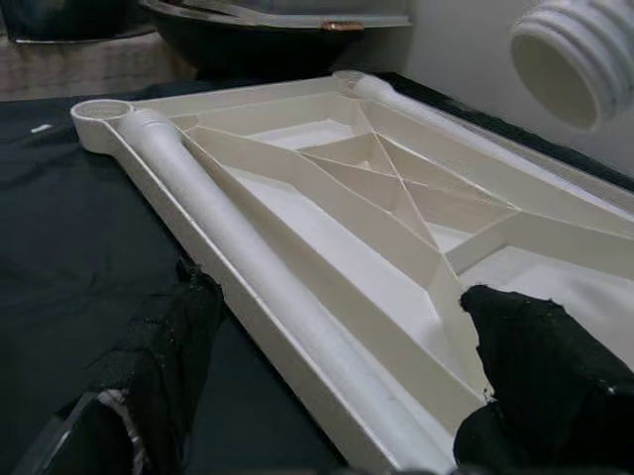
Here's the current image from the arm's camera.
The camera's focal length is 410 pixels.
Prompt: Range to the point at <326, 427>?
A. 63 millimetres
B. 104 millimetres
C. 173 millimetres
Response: C

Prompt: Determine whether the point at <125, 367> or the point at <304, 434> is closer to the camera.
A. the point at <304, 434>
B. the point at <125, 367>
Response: B

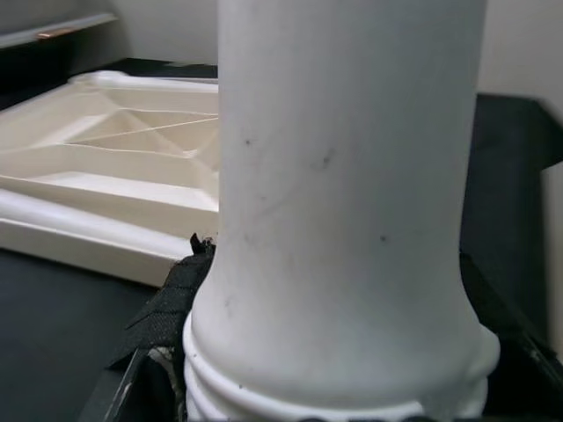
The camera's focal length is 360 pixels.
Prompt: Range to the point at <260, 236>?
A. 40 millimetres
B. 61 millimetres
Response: B

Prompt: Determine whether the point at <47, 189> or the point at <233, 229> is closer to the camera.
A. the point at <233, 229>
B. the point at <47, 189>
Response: A

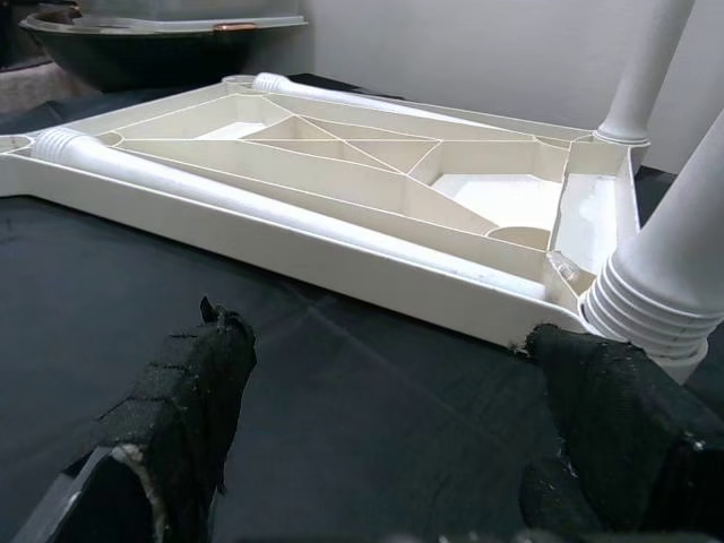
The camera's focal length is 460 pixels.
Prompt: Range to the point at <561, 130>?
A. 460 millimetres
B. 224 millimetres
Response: A

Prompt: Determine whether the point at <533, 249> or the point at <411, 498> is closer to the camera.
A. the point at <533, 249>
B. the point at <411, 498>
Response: B

